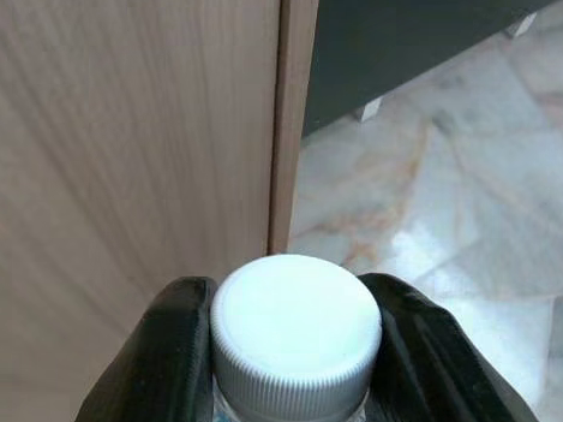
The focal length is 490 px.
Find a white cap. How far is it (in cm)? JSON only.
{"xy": [294, 320], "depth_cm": 8.0}
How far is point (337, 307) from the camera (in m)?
0.082
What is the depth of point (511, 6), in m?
0.769
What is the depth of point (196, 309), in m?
0.078
